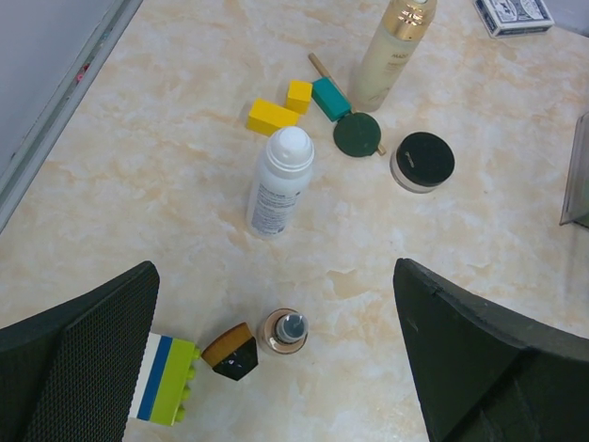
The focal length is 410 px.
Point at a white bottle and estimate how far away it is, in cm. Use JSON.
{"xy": [278, 181], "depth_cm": 28.8}
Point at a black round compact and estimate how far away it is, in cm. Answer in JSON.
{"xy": [423, 161], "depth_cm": 42.9}
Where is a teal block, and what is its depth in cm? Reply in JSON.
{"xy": [330, 97], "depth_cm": 46.1}
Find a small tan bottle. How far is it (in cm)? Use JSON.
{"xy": [284, 330], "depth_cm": 28.5}
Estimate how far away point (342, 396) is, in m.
0.363
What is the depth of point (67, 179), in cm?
40.1
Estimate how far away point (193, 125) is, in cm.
44.0
